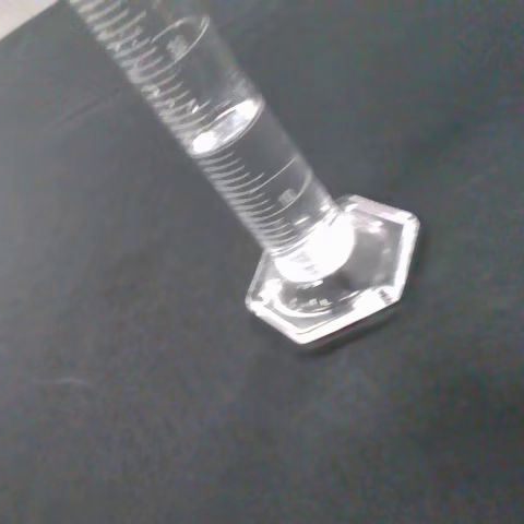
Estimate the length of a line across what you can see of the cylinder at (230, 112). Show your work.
Real size ~ 2.6 cm
Endpoints: (184, 149), (257, 91)
Size in the image = sqrt((257 - 184)**2 + (149 - 91)**2) = 93 px
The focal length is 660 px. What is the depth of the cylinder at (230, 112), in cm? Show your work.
Depth = focal length * real size / size in the image = 660 * 2.6 / 93 = 18.5 cm
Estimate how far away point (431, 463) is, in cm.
17.0
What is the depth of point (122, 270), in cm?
32.0
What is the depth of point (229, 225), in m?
0.290
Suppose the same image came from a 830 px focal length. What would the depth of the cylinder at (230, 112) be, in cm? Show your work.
Depth = focal length * real size / size in the image = 830 * 2.6 / 93 = 23.2 cm
